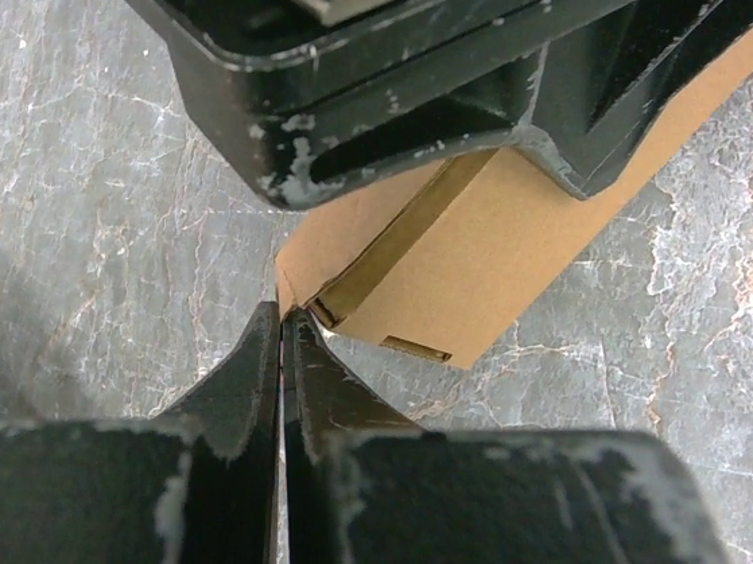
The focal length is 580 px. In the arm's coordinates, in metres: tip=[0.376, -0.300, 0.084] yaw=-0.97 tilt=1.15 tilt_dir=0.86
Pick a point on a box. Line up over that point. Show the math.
Box: at (418, 261)
Spot straight below the gripper: (381, 326)
Offset right in the picture ≈ 0.038 m
Offset up in the picture ≈ 0.010 m
Picture right, in the arm's axes = (cos(yaw), sin(yaw)) = (cos(-0.97), sin(-0.97)) = (0.565, -0.825)
Picture up, in the arm's axes = (-sin(yaw), cos(yaw)) = (0.825, 0.565)
Move = offset right × picture right + offset up × picture up = 0.038 × (0.565, -0.825) + 0.010 × (0.825, 0.565) = (0.030, -0.026) m
New position = tip + move = (0.376, -0.300) + (0.030, -0.026) = (0.406, -0.326) m
Distance to move = √(0.030² + (-0.026)²) = 0.040 m
Lined up to begin with (within 0.02 m)? 0.040 ≥ 0.02, so no
